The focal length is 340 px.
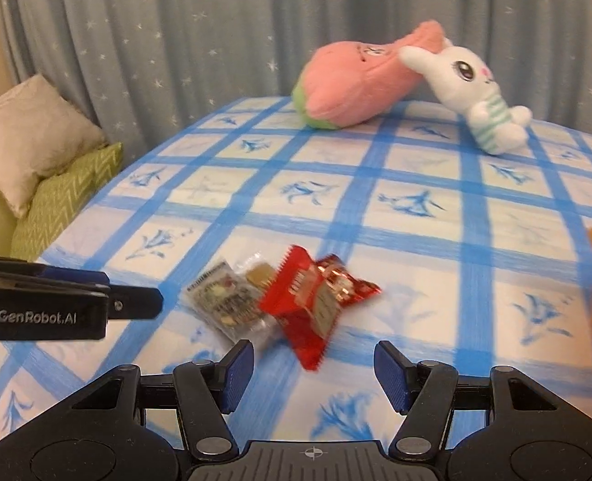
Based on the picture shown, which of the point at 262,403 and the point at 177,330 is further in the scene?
the point at 177,330

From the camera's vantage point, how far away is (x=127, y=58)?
2.742ft

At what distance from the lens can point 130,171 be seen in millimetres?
482

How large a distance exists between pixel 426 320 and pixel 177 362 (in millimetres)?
174

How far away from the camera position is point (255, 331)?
21.0 cm

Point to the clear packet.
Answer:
(227,299)

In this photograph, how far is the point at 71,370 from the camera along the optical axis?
0.215 meters

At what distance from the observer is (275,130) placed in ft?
1.720

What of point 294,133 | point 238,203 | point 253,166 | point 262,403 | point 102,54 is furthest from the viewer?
point 102,54

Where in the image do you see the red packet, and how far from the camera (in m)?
[305, 310], 0.184 m

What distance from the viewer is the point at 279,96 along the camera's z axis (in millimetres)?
730

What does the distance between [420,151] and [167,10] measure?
72.6cm

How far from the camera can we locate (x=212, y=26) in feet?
2.239

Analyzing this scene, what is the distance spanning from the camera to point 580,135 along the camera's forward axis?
46.5 centimetres

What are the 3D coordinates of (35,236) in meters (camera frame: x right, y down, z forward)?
(-0.689, -0.026, 0.713)

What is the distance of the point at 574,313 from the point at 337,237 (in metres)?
0.214

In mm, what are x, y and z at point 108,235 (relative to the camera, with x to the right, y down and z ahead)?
(-218, -10, 355)

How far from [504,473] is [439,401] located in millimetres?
28

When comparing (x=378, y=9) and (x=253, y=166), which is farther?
(x=378, y=9)
